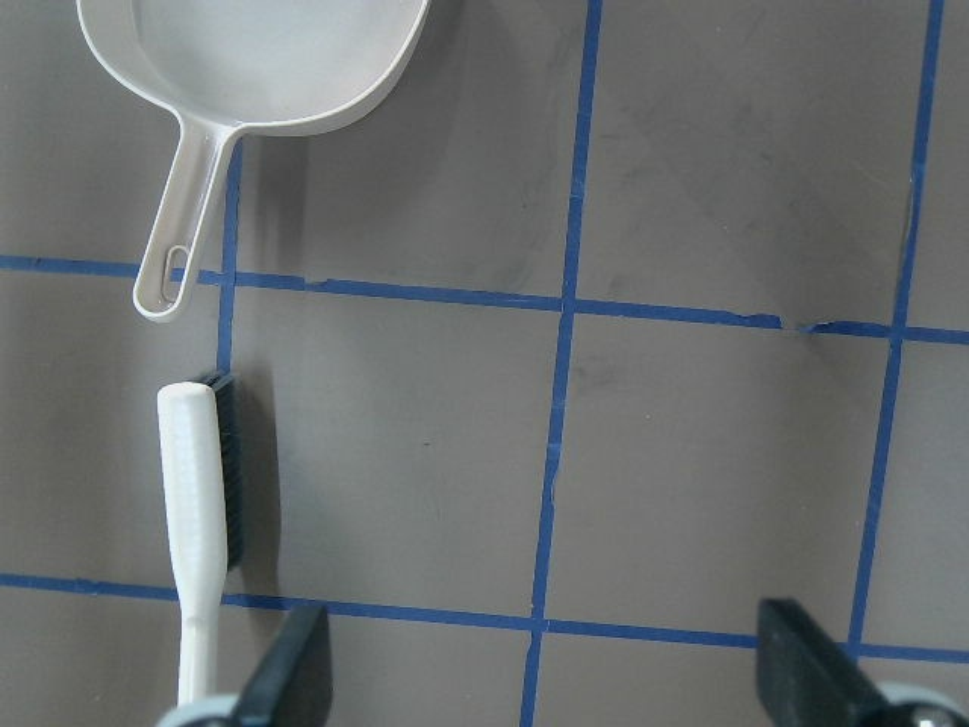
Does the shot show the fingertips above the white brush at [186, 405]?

no

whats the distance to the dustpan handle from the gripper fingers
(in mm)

about 376 millimeters

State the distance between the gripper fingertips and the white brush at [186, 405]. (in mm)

about 361 millimeters

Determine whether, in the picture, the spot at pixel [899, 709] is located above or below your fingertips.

below

